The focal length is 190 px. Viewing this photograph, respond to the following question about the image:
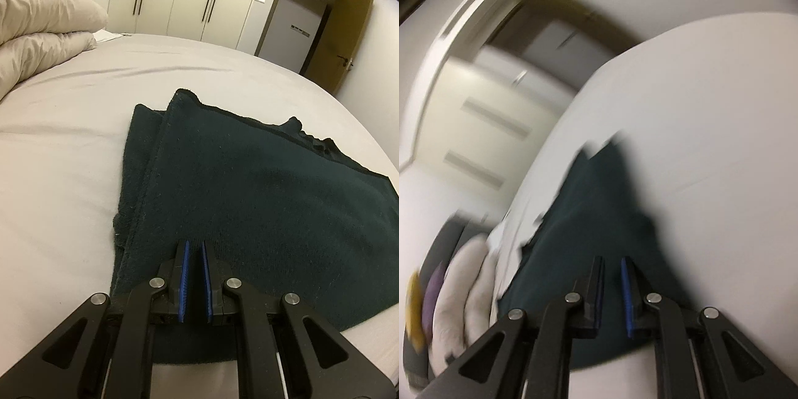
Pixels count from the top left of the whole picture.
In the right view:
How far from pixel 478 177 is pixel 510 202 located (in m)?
0.612

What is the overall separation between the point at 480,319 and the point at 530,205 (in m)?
0.606

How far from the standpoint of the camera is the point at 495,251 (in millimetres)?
1045

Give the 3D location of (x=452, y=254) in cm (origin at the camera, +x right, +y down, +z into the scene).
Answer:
(-144.7, 51.0, 137.9)

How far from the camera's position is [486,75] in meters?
1.723

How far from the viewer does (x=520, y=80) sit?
6.975 feet

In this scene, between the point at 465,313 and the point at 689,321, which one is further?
the point at 465,313

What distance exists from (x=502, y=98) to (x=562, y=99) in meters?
0.882

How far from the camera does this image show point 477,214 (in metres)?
2.208

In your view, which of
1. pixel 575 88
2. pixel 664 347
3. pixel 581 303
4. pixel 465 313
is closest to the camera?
pixel 664 347

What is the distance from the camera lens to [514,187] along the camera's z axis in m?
2.497

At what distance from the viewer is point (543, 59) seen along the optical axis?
8.106 ft

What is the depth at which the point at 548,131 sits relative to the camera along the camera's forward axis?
2268 mm

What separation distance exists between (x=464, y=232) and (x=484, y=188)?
0.888 m

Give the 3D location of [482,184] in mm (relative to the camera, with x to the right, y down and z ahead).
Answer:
(-1666, -236, 2332)

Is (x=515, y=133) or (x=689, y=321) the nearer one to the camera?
(x=689, y=321)

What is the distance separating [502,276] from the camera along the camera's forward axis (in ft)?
2.074
